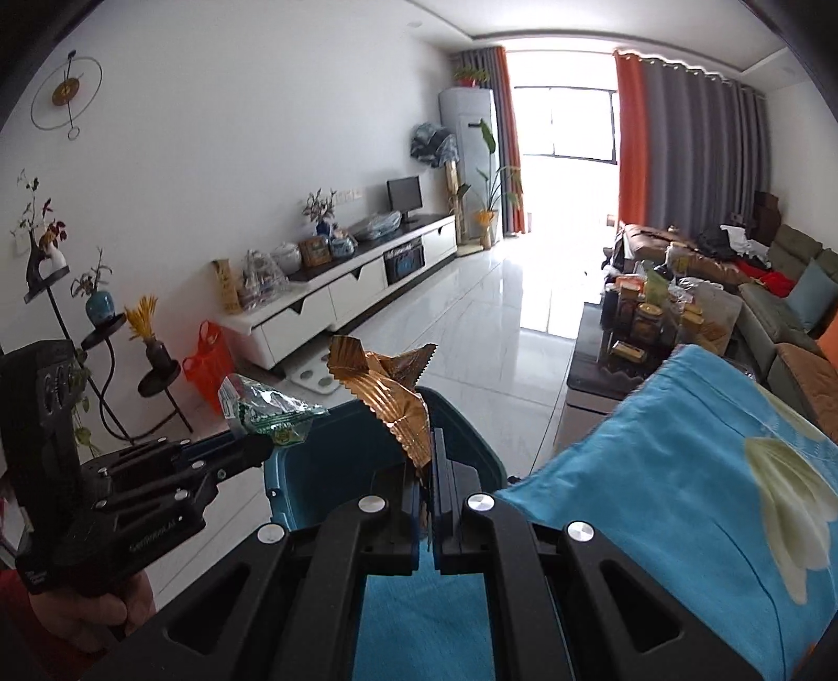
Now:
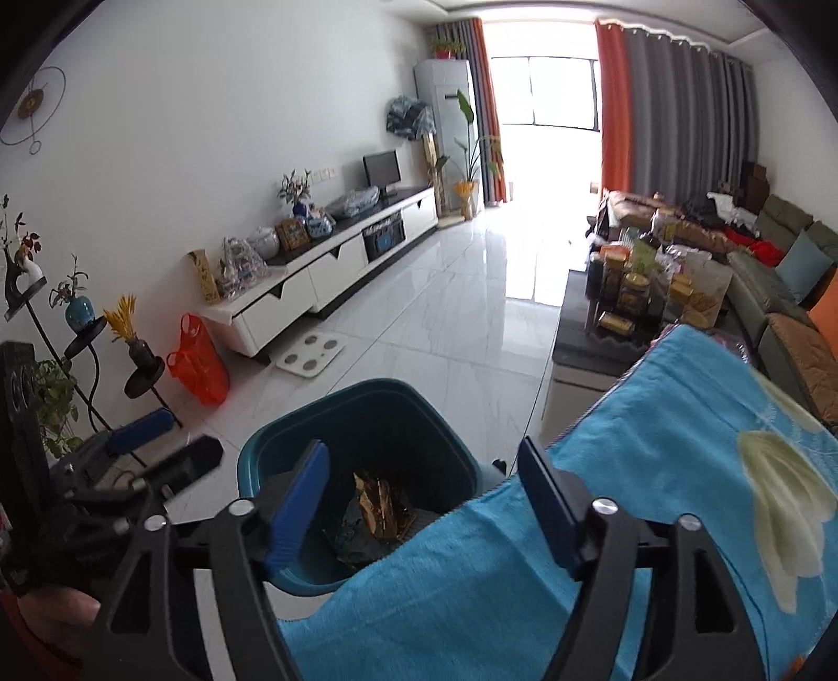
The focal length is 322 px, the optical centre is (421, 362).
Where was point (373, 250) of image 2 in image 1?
[393, 274]
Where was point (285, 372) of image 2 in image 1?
[299, 387]
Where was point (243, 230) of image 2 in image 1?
[267, 244]
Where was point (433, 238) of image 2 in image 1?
[452, 265]
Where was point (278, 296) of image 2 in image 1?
[298, 312]
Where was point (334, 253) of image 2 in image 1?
[355, 274]
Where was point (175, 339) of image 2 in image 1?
[192, 344]
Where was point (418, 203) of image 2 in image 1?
[438, 230]
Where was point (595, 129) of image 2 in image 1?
[613, 161]
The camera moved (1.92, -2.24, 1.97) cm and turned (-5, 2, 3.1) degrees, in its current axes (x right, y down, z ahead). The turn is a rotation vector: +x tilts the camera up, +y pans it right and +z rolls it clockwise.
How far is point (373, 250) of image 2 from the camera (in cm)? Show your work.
Match in image 1: (393, 274)
Lens distortion: small
Corrected for the turn = (393, 274) rotated by (5, -2, -3.1) degrees = (375, 245)
Disparity in y = 245 - 250 = -5 px, too small to triangulate
Estimated depth ~ 206.6 cm
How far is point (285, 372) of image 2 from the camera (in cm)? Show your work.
Match in image 1: (299, 387)
Lens distortion: too large to triangulate
Estimated depth ~ 146.1 cm
